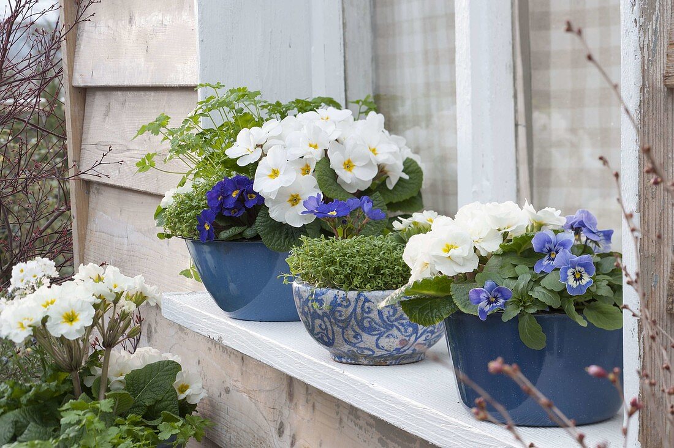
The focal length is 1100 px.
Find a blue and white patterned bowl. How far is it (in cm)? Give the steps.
Location: (363, 326)
Edges: (295, 303), (427, 349)
Span in the image = √((427 − 295)² + (349 − 303)²) = 140 px
True span ≈ 18.9 cm
Depth = focal length × true span ÷ span in the image = 1100 × 18.9 ÷ 140 = 148.5 cm
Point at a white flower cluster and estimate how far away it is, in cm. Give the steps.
Location: (309, 147)
Edges: (240, 165), (404, 145)
Span in the image = √((404 − 240)² + (165 − 145)²) = 165 px
True span ≈ 25.6 cm
Depth = focal length × true span ÷ span in the image = 1100 × 25.6 ÷ 165 = 170.7 cm
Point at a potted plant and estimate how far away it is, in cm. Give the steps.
Location: (270, 186)
Edges: (161, 237), (388, 132)
Span in the image = √((388 − 161)² + (237 − 132)²) = 250 px
True span ≈ 39.3 cm
Depth = focal length × true span ÷ span in the image = 1100 × 39.3 ÷ 250 = 172.9 cm
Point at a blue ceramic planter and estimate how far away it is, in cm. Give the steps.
Location: (538, 366)
Edges: (449, 346), (614, 388)
Span in the image = √((614 − 449)² + (388 − 346)²) = 170 px
True span ≈ 19.7 cm
Depth = focal length × true span ÷ span in the image = 1100 × 19.7 ÷ 170 = 127.5 cm
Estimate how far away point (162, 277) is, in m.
2.214
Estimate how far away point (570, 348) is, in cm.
125.7
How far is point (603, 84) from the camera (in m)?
1.583
